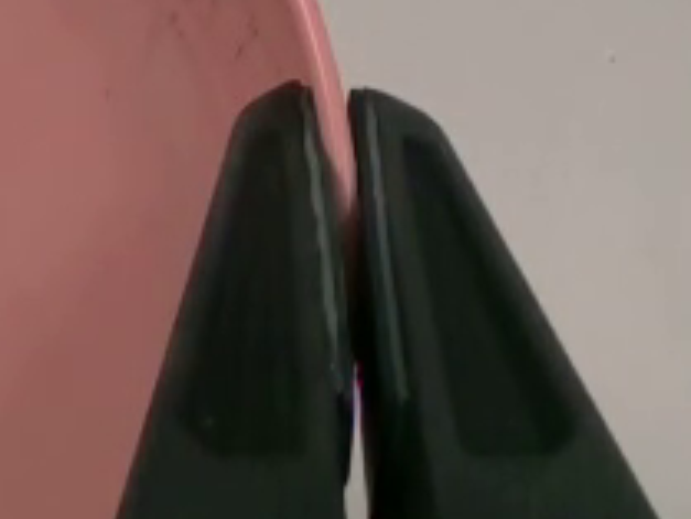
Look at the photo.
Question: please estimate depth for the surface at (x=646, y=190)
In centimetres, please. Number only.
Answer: 57.3

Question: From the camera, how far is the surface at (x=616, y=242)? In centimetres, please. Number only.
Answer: 54.3

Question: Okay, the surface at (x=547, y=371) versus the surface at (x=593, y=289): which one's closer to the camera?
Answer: surface at (x=547, y=371)

